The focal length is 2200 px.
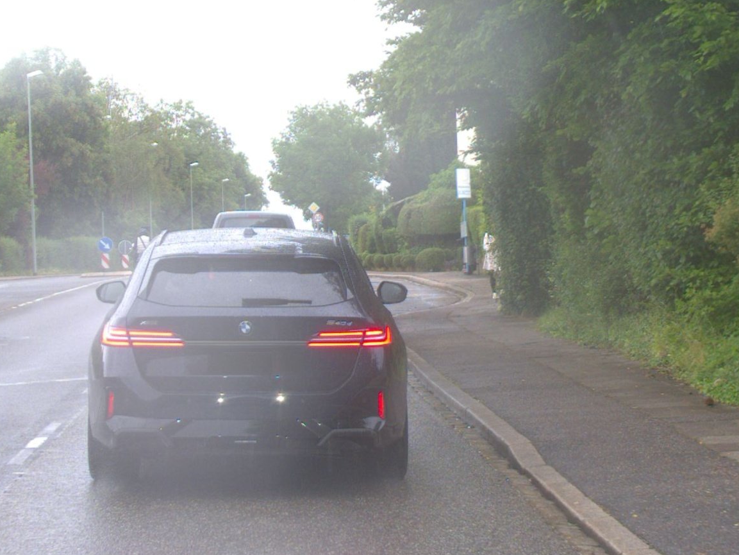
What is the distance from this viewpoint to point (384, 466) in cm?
1189

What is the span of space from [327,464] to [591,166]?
15424mm

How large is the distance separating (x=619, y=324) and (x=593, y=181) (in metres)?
3.02

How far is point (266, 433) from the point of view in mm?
11773

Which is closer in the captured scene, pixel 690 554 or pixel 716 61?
pixel 690 554

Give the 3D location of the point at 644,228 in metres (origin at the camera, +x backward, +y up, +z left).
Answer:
(-21.38, 0.48, -2.66)

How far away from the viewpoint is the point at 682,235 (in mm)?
20479

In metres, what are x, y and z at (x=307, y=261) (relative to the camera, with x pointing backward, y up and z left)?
(-11.85, 0.08, 0.33)

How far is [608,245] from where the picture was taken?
86.6ft

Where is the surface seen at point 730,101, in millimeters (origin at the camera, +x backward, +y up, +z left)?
(-19394, 1537, -3169)

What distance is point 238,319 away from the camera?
38.7 ft

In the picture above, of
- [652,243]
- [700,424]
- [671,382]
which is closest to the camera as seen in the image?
[700,424]

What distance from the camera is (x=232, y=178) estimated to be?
38.7ft

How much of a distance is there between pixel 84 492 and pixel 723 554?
11.9ft

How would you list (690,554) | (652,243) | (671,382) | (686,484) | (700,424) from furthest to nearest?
(652,243), (671,382), (700,424), (686,484), (690,554)

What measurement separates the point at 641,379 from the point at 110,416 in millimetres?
8729

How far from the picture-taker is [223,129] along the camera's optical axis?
464 inches

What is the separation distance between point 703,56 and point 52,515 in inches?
377

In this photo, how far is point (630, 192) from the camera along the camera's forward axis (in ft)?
72.4

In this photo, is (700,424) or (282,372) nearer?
(282,372)

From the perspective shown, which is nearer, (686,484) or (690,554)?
(690,554)

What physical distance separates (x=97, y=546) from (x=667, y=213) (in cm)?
1043

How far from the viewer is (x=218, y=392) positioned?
38.6 ft
